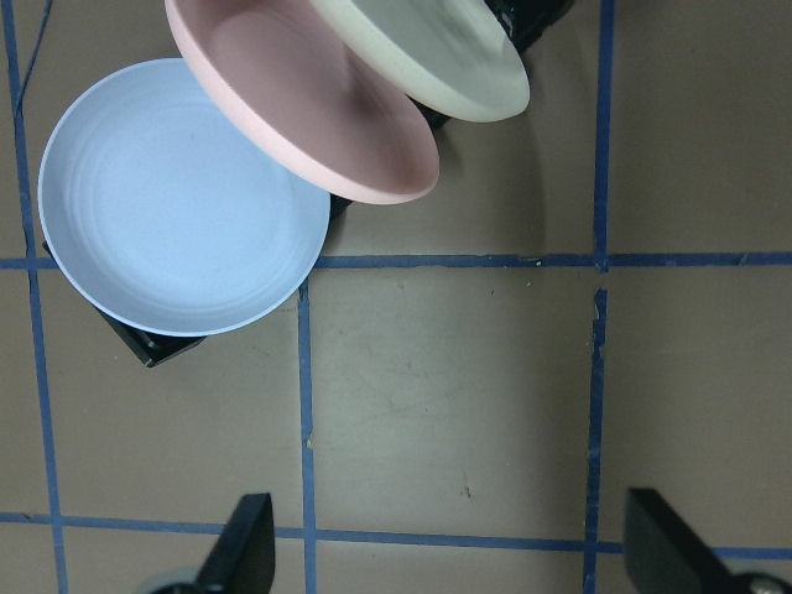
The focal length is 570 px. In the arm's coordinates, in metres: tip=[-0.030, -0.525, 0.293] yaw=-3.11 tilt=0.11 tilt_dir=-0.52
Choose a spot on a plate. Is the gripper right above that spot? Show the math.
Plate: pixel (182, 232)
Spot straight below the gripper: (454, 349)
Gap right in the image ≈ -0.215 m
Gap up in the image ≈ 0.099 m
Image right, in the arm's axes = (cos(yaw), sin(yaw)) = (cos(-3.11), sin(-3.11)) = (-1.000, -0.032)
Image up, in the arm's axes = (-sin(yaw), cos(yaw)) = (0.032, -1.000)
Move = gap right × image right + gap up × image up = -0.215 × (-1.000, -0.032) + 0.099 × (0.032, -1.000) = (0.218, -0.092) m
Target = tip + move = (-0.030, -0.525) + (0.218, -0.092) = (0.188, -0.617) m
Length of the move = √(0.218² + (-0.092)²) = 0.237 m
Lined up (within 0.02 m)? 0.237 ≥ 0.02, so no
